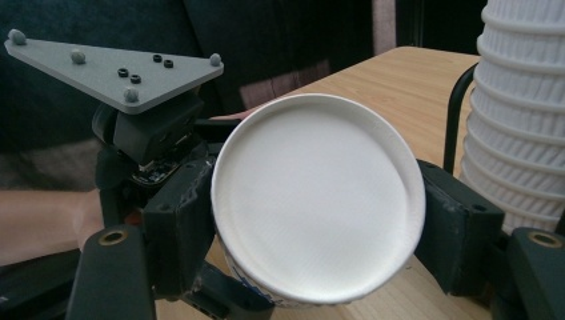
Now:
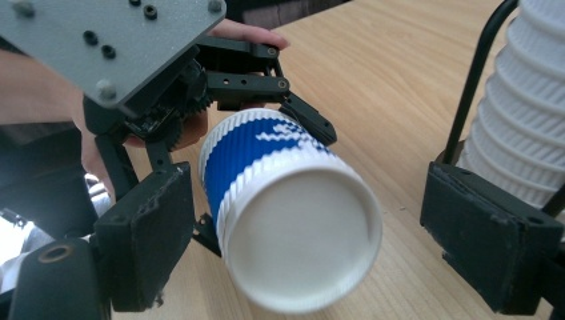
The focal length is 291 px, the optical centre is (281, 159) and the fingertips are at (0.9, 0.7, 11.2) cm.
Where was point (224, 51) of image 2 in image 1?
[222, 128]
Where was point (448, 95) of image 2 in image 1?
[436, 151]
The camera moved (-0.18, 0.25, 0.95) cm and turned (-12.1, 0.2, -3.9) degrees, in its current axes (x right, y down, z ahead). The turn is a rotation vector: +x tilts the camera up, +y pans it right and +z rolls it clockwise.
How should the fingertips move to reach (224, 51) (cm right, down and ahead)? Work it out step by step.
In image 1: (222, 128)
Lens distortion: small
With the camera's turn undone = (222, 128) rotated by (12.1, -0.2, 3.9) degrees = (223, 59)
Parallax in y = 59 − 51 = 8 px, too small to triangulate
Depth by eye ≈ 16.1 cm
Right of the camera = (x − centre x) × depth / focal length = (224 − 281) × 16.1 / 291 = -3.2 cm
Down from the camera = (y − centre y) × depth / focal length = (51 − 159) × 16.1 / 291 = -6.0 cm
Offset = (right, down, depth) − fingertips = (-3.2, -6.0, 16.1) − (0.9, 0.7, 11.2) = (-4.1, -6.7, 4.9) cm
Between the fingers? no
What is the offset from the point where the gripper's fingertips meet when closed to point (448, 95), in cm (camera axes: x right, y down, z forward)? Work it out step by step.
In image 1: (436, 151)
Lens distortion: small
With the camera's turn undone = (436, 151) rotated by (12.1, -0.2, 3.9) degrees = (441, 99)
Parallax in x = 441 − 448 = -7 px, too small to triangulate
Depth by eye ≈ 29.2 cm
Right of the camera ≈ 16.9 cm
Down from the camera ≈ -6.5 cm
Offset = (right, down, depth) − fingertips = (16.9, -6.5, 29.2) − (0.9, 0.7, 11.2) = (16.0, -7.2, 18.0) cm
Between the fingers? no
